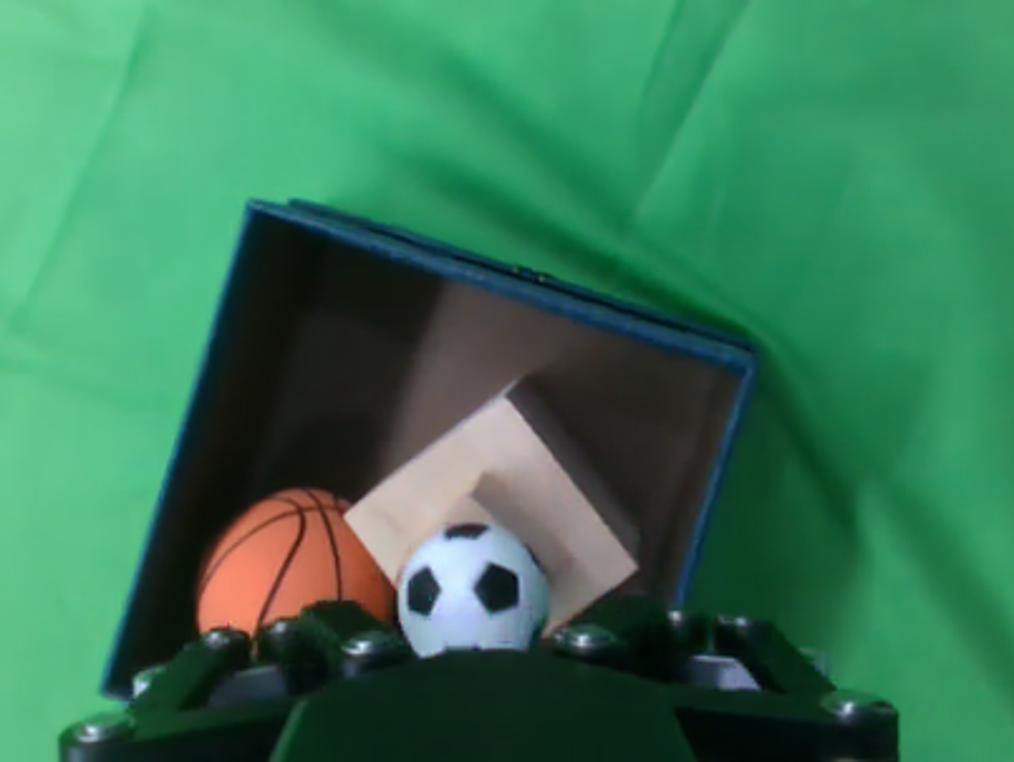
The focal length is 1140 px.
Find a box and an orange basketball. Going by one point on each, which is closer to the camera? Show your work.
Box: at (377, 331), depth ~ 38.2 cm
Orange basketball: at (286, 561), depth ~ 32.8 cm
Comparison: 32.8 < 38.2
Closer: orange basketball
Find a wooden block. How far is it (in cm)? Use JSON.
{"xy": [505, 473], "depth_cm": 31.5}
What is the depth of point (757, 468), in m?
0.372
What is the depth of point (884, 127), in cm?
36.8
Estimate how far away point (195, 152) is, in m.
0.392
